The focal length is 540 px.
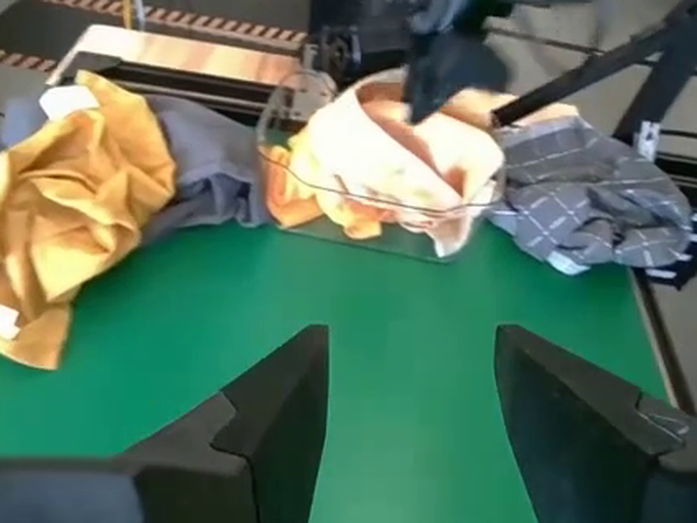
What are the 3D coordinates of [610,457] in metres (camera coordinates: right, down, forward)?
(0.032, 0.024, 0.064)

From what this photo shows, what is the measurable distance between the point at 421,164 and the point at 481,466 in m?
0.281

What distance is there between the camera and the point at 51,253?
48.1 cm

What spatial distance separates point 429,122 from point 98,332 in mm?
379

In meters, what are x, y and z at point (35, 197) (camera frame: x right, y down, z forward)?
(-0.283, -0.058, 0.487)

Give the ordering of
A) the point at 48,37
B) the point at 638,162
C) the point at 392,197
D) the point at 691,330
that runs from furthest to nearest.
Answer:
1. the point at 48,37
2. the point at 691,330
3. the point at 638,162
4. the point at 392,197

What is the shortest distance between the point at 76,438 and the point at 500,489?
355mm

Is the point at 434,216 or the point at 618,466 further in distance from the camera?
the point at 434,216

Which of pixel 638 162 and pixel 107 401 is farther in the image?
pixel 638 162

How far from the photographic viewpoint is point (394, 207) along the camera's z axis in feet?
1.788

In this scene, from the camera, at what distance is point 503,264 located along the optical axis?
61.6cm

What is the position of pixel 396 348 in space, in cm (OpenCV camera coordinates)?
(4.7, 8.6, 52.8)

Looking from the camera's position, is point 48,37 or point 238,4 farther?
point 238,4

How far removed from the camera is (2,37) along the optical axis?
7.292ft

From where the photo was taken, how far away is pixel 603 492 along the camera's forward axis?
2.58 inches

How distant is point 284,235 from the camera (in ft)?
1.975

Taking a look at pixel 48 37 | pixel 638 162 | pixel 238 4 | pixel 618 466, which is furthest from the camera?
pixel 238 4

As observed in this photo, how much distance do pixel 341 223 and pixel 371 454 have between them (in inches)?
9.86

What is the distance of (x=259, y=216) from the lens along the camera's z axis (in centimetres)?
58.3

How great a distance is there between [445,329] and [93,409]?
33.4cm

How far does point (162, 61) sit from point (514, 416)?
2.620 ft

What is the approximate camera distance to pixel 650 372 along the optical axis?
1.800 feet

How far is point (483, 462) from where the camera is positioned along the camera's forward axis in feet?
1.537
